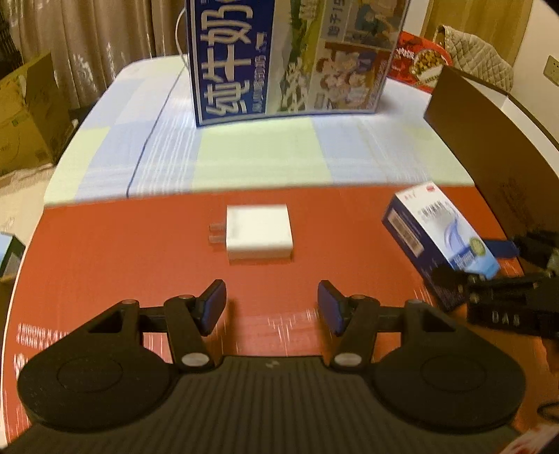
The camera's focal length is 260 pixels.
Prompt: Quick one: depth of the big blue milk carton box seen at [290, 59]?
Response: 0.268 m

Prompt: Need the closer of the checked cloth seen at [245, 154] and the white charger plug seen at [259, 232] to the camera.
Response: the white charger plug

Prompt: Compared with the red sheet seen at [122, 251], is the surface at [354, 72] farther from the camera?
Response: yes

Prompt: Give me the range from the camera to the surface at [148, 227].
Response: 0.223 m

Prompt: What depth would a depth sensor at the camera report for the surface at [64, 268]?
Response: 0.186 m

Prompt: Between the surface at [136, 149] and the surface at [486, 272], which is at greater depth?
Response: the surface at [136, 149]

Prompt: What's the distance from my viewpoint to the surface at [430, 275]?
Response: 0.194 m

Prompt: If I drew a straight line from the white charger plug seen at [259, 232] to the red sheet seen at [122, 251], how long would it be?
Response: 0.125 m

